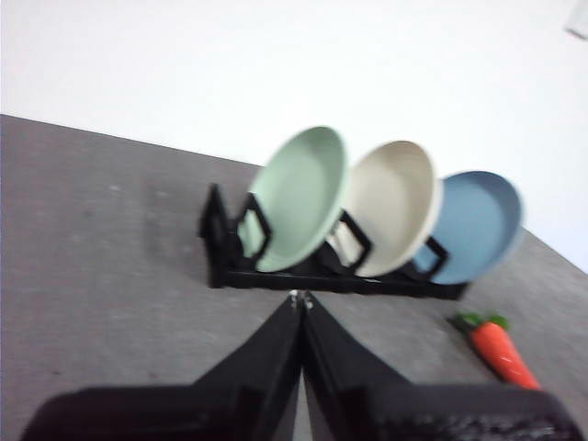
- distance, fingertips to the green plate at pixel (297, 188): 43.9 centimetres
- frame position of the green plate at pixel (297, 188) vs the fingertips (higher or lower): higher
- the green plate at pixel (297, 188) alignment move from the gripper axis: left by 0.5 centimetres; down by 8.5 centimetres
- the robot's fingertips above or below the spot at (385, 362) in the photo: above
